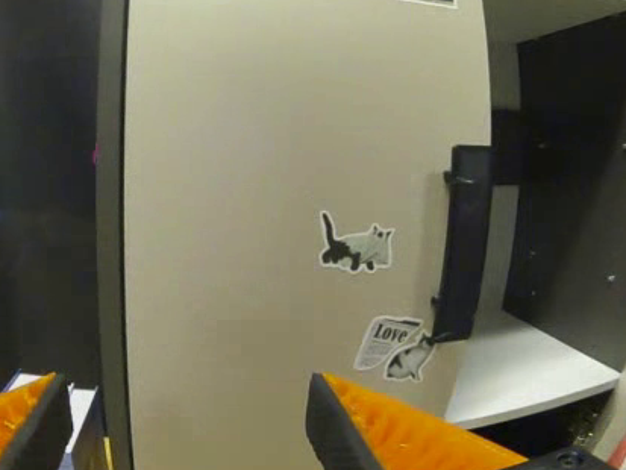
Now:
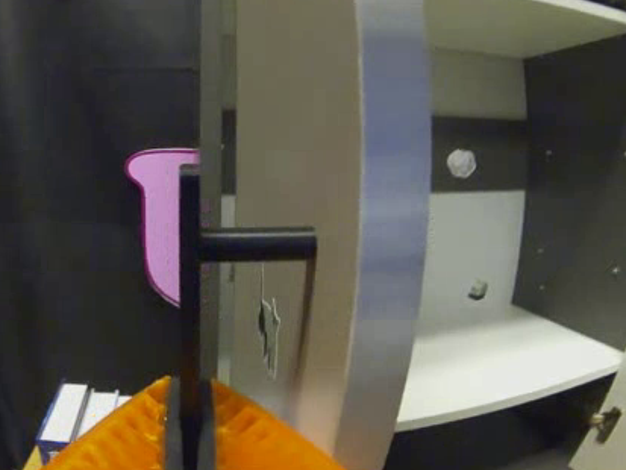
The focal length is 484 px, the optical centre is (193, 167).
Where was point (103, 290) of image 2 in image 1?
[75, 280]
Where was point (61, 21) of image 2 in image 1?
[35, 10]
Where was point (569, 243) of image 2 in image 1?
[562, 245]
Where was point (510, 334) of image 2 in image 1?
[492, 343]
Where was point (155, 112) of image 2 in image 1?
hidden
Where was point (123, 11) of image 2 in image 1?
out of view
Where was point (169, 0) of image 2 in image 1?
out of view
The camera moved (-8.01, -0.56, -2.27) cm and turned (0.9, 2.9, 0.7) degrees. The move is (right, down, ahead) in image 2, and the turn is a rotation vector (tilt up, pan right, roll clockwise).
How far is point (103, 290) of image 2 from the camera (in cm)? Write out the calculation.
Same point in image 1: (75, 280)
Lens distortion: too large to triangulate
Estimated depth ≈ 75.3 cm
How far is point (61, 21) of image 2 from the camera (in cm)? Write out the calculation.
Same point in image 1: (35, 10)
Lens distortion: too large to triangulate
Estimated depth ≈ 73.1 cm
